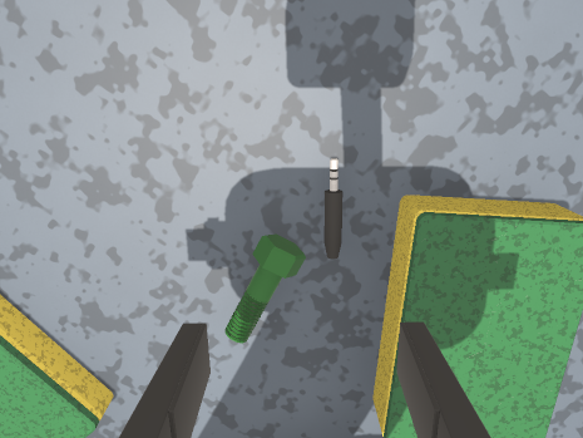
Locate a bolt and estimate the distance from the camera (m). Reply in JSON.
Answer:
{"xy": [271, 270], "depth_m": 0.192}

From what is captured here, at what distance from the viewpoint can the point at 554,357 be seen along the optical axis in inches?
7.32

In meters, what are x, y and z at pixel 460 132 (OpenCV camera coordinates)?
(0.072, -0.036, 0.194)

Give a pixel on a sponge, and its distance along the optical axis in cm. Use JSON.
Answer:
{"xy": [488, 308], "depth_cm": 17.9}

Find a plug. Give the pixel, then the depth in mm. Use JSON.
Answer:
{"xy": [332, 213], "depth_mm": 196}

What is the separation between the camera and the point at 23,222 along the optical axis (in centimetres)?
20.5

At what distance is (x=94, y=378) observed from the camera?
22.5cm

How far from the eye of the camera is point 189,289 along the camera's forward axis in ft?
0.70

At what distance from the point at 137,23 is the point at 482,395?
0.681 feet

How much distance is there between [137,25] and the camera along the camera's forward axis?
0.599 feet

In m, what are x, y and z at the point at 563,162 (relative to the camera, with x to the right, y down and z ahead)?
(0.118, -0.024, 0.198)

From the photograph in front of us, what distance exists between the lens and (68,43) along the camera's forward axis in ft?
0.60

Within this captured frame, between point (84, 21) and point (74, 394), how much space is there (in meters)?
0.16

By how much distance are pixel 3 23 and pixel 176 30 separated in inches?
2.63

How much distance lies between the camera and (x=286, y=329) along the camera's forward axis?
0.725 feet

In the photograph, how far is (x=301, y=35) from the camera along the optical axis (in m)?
0.18

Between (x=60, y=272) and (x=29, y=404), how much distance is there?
0.06m
